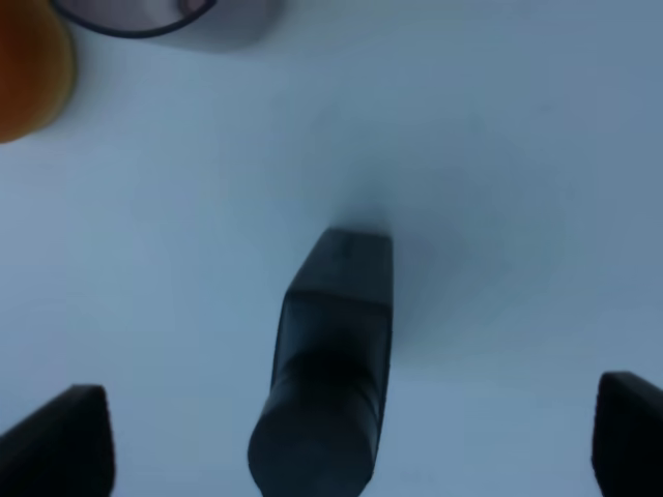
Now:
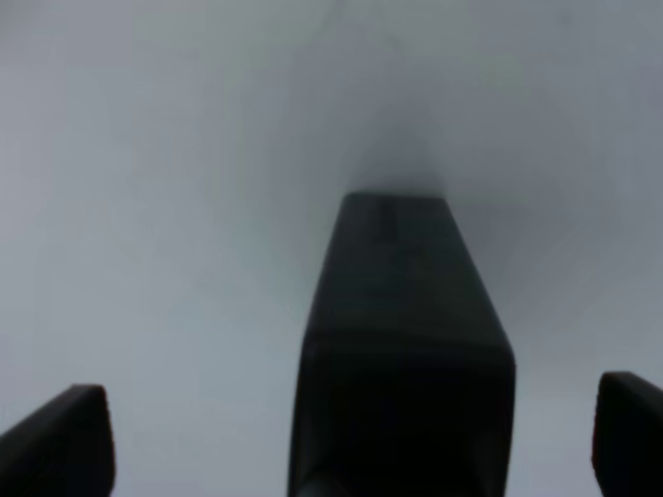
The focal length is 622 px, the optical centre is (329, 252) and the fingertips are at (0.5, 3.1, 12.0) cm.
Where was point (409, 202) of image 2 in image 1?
[365, 237]
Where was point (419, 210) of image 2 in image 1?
[369, 242]
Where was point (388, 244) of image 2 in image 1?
[339, 257]
